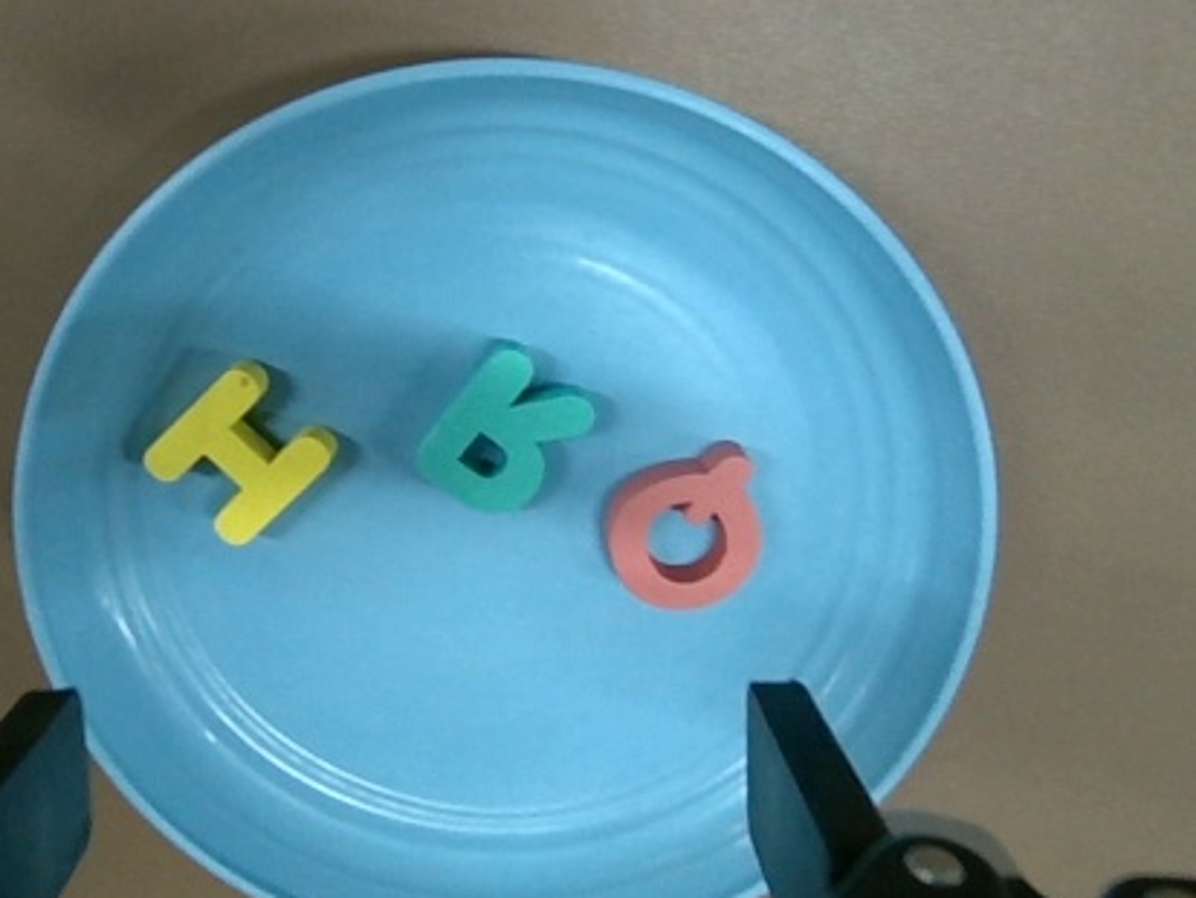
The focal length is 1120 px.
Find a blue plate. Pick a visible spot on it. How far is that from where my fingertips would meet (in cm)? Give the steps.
Where the fingertips would meet: pixel (418, 699), depth ≈ 16.4 cm
Blue plate: pixel (406, 714), depth ≈ 25.6 cm
Ahead = object depth − fingertip depth = 25.6 − 16.4 = 9.2 cm
Right of the fingertips ≈ -0.9 cm
Down from the fingertips ≈ 3.7 cm
Total distance = √(ahead² + right² + down²) = √(9.2² + (-0.9)² + 3.7²) = 10.0 cm
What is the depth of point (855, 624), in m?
0.244
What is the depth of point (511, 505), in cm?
23.6
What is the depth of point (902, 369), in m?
0.226
